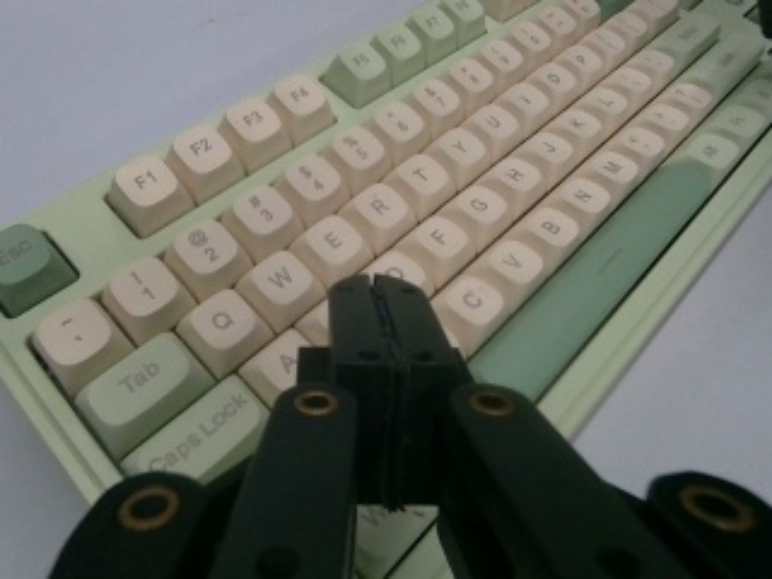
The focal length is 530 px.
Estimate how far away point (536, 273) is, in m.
0.14
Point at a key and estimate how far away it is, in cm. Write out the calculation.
Pixel: (80, 343)
Edges: (53, 311), (99, 370)
Apparent size = sqrt((99 - 53)**2 + (370 - 311)**2) = 75 px
Actual size ~ 1.8 cm
Depth = focal length * actual size / apparent size = 530 * 1.8 / 75 = 12.7 cm
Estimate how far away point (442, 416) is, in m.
0.07
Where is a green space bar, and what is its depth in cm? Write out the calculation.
Pixel: (519, 363)
Edges: (574, 256), (619, 300)
Apparent size = sqrt((619 - 574)**2 + (300 - 256)**2) = 63 px
Actual size ~ 1.7 cm
Depth = focal length * actual size / apparent size = 530 * 1.7 / 63 = 14.3 cm
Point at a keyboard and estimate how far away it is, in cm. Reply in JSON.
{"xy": [524, 155], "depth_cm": 17.1}
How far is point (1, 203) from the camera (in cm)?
18.6
